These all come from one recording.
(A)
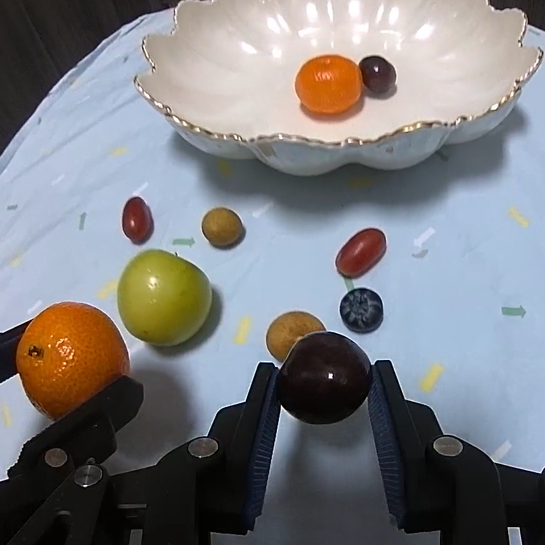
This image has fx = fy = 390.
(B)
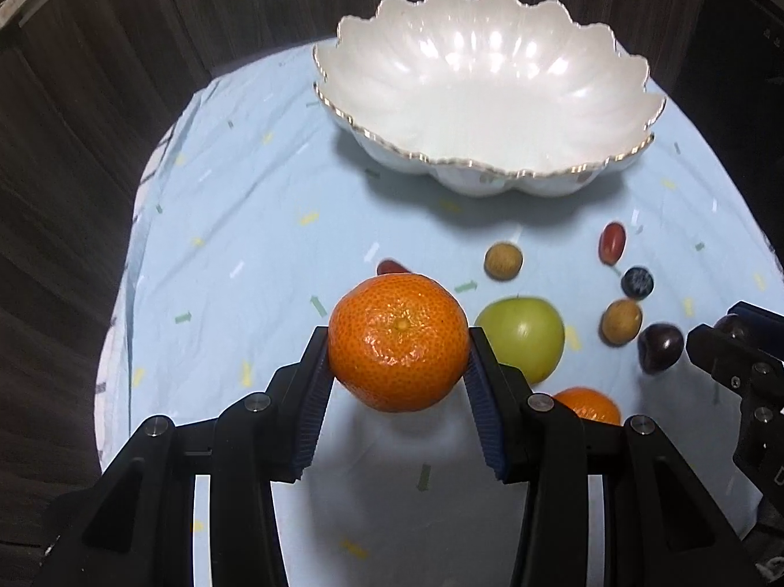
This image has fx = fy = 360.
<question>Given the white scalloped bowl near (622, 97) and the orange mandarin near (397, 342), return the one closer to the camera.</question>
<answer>The orange mandarin</answer>
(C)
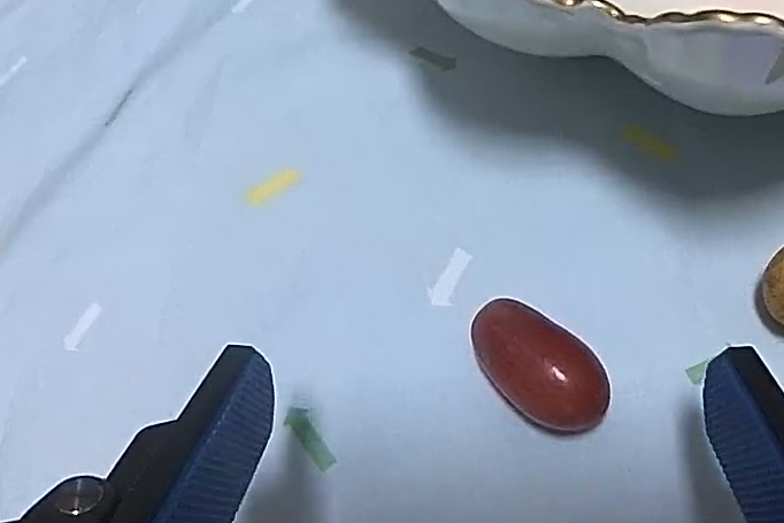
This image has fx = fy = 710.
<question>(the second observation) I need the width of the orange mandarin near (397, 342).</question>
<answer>0.044 m</answer>
